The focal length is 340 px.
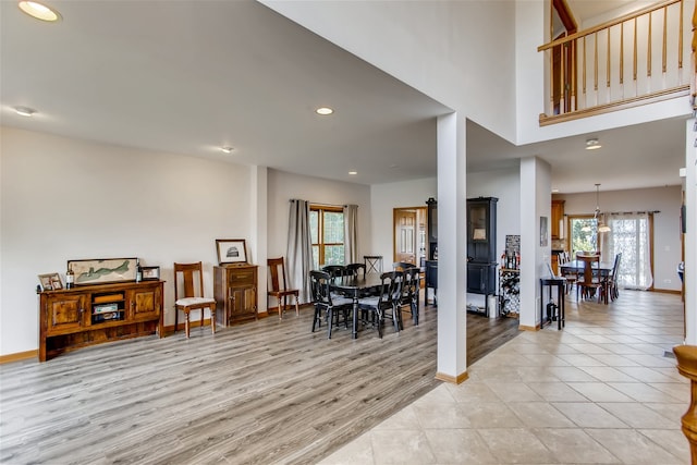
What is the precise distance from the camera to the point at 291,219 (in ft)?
21.8

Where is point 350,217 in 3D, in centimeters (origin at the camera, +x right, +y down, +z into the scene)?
(4, -35, 771)

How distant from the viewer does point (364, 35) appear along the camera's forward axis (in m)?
2.27

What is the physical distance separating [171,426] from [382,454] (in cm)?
159

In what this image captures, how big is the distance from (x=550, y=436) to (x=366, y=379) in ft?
5.12

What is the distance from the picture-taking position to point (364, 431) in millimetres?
2441

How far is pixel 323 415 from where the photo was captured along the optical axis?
267cm

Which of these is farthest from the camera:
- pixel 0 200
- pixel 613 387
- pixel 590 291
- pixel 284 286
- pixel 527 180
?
pixel 590 291

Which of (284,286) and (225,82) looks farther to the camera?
(284,286)

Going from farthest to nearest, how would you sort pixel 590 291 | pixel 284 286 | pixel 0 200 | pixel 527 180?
pixel 590 291
pixel 284 286
pixel 527 180
pixel 0 200

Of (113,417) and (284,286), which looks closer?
(113,417)

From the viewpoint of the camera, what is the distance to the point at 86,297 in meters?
4.10

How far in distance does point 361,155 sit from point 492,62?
2066 millimetres

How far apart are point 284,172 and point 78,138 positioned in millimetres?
3199

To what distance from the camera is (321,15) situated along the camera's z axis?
2.02m

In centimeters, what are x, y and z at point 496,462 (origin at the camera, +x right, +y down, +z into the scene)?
(93, 145, 211)

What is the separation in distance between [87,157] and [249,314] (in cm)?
316

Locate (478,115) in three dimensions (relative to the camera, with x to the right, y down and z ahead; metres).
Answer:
(1.40, -1.25, 3.62)

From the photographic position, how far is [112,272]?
4.50 meters

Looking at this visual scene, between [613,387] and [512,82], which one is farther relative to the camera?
[512,82]

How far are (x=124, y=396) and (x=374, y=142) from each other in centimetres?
377

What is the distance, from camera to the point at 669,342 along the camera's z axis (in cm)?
448

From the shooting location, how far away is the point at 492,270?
593 cm
